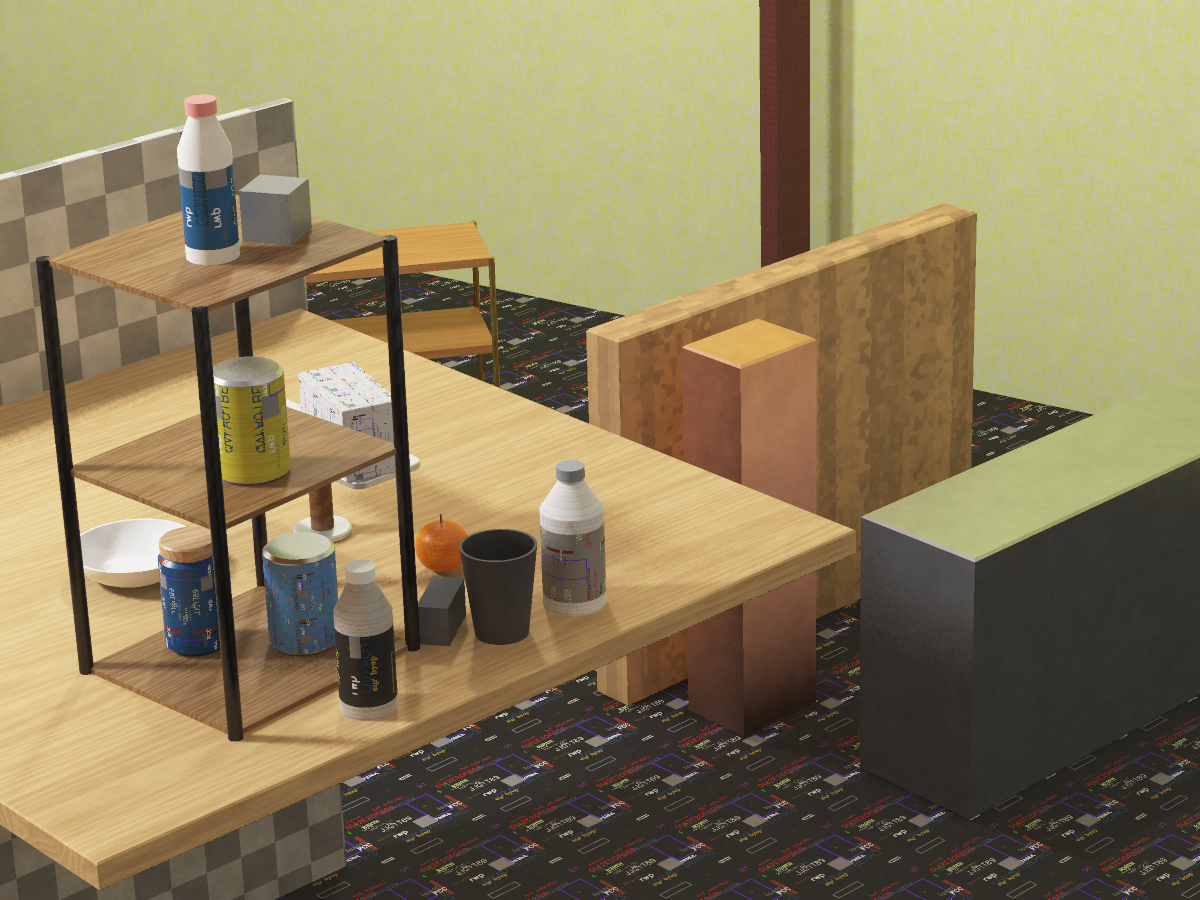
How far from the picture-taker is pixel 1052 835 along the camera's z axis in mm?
4483

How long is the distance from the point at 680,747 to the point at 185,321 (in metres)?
1.19

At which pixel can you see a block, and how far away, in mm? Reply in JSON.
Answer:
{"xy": [441, 610], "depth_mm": 3168}

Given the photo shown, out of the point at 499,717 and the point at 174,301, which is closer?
the point at 174,301

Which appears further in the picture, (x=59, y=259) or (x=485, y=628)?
(x=485, y=628)

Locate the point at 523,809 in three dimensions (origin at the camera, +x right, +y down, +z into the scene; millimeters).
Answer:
(-114, 536, 4594)

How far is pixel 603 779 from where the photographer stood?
4671 mm

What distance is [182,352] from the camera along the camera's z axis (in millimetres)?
3972

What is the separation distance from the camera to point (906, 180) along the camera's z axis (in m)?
5.98

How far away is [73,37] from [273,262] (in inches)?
170.41

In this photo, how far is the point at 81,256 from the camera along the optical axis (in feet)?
9.77

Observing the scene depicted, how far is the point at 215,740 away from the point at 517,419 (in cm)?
84.0

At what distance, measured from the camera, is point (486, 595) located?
3155 mm

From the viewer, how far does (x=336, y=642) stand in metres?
3.02

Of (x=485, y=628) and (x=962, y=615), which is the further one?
(x=962, y=615)

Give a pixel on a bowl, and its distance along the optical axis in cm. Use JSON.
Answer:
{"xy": [124, 551], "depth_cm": 339.8}

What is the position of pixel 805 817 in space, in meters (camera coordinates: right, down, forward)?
(0.304, 0.543, 4.550)

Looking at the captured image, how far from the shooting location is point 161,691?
10.152 ft

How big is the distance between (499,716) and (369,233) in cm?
195.4
